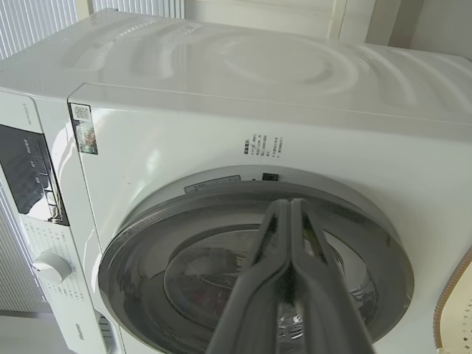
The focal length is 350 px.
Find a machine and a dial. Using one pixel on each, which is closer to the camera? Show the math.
Machine: pixel (322, 126), depth ≈ 41.1 cm
Dial: pixel (51, 267), depth ≈ 52.8 cm
Depths: 41.1 < 52.8
Closer: machine
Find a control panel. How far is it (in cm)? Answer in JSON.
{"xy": [22, 167], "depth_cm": 45.0}
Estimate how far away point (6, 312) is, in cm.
193.2
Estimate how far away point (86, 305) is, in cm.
58.8
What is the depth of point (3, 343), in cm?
178.4
